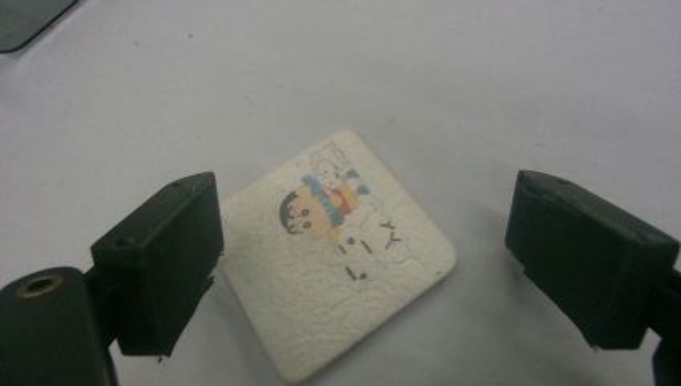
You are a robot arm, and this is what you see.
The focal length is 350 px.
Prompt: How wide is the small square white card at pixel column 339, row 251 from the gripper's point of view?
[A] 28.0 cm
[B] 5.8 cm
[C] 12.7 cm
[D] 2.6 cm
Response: B

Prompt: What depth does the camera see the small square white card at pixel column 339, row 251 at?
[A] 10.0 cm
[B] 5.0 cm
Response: A

